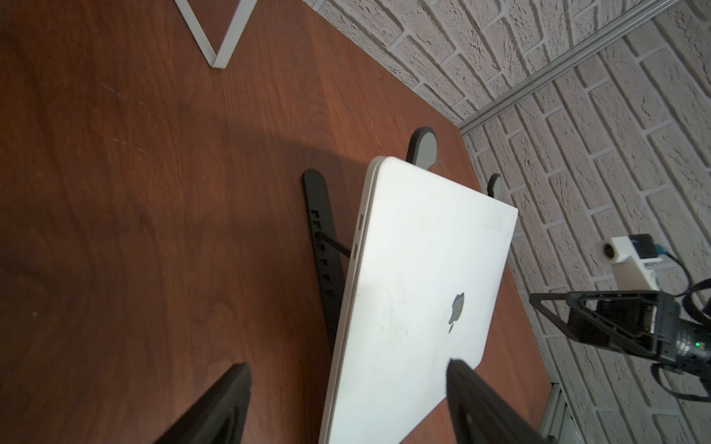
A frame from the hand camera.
Along the direction of approach, how far does the laptop lid at 423,249 lie ahead of the tips? 9.1 cm
The gripper tips — how far from the grey folding stand at 321,231? 16.4 cm
Looking at the image, is the laptop lid at 423,249 situated on the gripper's left or right? right
